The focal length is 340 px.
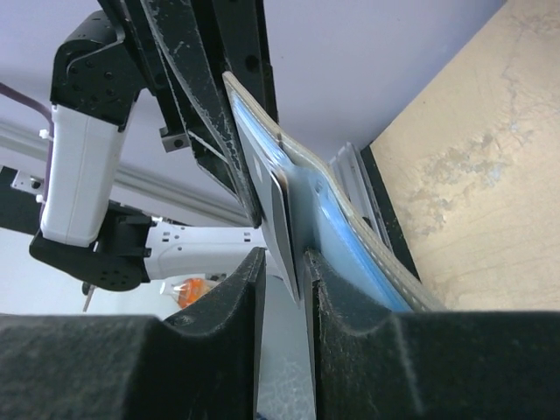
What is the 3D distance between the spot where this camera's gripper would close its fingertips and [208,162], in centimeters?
9.9

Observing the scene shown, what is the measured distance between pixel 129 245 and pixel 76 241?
56mm

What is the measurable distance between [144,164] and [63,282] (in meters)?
2.304

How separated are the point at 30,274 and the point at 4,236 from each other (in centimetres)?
34.8

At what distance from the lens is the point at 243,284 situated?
0.320 ft

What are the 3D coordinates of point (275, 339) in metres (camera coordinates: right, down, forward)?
(-0.022, 0.261, 0.721)

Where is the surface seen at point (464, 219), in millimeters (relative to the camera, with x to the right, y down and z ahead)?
(229, 6, 439)

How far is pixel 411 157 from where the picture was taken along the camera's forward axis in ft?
1.829

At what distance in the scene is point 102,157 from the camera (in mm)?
310

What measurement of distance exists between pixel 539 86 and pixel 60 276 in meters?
2.941

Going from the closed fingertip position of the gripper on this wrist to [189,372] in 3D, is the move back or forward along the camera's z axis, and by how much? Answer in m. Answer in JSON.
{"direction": "back", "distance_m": 0.105}

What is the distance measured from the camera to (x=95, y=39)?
0.797 ft

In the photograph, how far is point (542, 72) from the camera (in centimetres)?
40.9

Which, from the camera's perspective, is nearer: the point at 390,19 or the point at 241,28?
the point at 241,28

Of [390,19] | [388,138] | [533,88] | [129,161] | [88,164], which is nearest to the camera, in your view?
[88,164]

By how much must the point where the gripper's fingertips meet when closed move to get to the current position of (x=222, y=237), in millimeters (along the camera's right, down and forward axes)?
(-81, 14, 299)

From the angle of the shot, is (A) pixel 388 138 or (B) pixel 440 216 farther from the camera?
(A) pixel 388 138

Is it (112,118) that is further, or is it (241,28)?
(112,118)

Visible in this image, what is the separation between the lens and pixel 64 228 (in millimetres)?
368

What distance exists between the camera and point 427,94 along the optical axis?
573 mm

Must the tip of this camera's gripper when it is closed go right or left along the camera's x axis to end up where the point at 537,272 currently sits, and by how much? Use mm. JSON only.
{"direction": "right", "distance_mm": 257}

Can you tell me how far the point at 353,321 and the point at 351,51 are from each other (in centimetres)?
58.8

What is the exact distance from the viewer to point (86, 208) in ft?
1.164

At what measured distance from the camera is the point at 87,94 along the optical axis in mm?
262

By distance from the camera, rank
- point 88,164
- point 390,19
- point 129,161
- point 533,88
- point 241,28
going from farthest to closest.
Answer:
point 129,161, point 390,19, point 533,88, point 88,164, point 241,28

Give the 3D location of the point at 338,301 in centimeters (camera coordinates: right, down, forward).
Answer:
(1.3, 2.2, 8.5)

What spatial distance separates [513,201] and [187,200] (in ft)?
2.012
